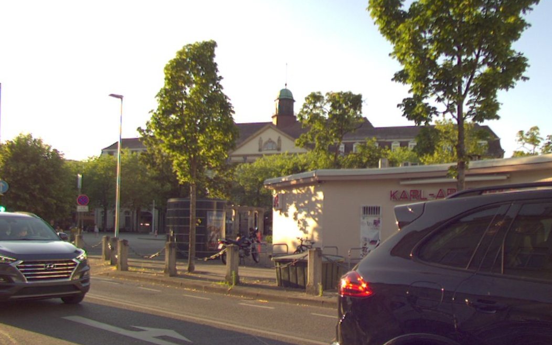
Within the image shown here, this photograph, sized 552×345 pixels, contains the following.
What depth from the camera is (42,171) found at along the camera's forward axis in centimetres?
3500

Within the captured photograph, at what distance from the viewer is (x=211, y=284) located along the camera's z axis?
47.0 ft

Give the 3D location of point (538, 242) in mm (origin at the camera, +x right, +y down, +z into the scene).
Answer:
(1481, 382, 2887)

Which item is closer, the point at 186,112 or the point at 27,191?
the point at 186,112

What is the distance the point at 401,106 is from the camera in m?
11.2

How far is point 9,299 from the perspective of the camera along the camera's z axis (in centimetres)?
822

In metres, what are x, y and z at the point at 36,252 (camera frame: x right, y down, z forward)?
(-3.91, 1.27, 8.62)

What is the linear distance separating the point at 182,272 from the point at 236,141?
4900 mm

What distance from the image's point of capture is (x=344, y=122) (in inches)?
1224

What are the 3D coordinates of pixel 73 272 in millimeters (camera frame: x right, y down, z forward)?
(-3482, 1685, 9035)

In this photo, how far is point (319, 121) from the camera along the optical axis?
107ft

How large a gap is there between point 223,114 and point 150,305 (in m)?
8.31

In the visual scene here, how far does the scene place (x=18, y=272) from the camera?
845cm

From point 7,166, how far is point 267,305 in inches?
1150

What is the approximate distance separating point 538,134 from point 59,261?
4316 centimetres

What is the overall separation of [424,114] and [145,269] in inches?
515

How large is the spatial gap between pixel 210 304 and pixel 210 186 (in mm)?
17919

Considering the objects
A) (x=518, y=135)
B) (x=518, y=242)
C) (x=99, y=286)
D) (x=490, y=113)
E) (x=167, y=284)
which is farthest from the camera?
(x=518, y=135)

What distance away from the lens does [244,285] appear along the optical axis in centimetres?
1404

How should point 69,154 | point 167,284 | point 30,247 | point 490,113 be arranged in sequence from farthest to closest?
point 69,154 → point 167,284 → point 490,113 → point 30,247

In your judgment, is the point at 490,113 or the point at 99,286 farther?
the point at 99,286

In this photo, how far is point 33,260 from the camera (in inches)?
339
